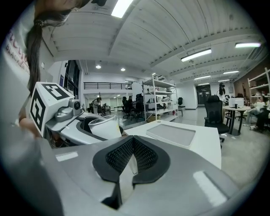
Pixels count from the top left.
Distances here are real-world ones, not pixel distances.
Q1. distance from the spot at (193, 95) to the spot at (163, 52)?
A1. ~4.6 m.

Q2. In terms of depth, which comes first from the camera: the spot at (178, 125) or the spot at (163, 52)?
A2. The spot at (178, 125).

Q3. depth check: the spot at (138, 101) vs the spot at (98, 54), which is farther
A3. The spot at (138, 101).

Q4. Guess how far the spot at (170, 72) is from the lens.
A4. ~3.1 m.

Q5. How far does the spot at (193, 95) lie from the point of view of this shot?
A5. ~4.1 m.

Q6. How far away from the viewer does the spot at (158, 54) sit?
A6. ~1.7 m.

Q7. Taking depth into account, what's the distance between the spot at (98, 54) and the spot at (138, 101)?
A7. ~2.2 m.

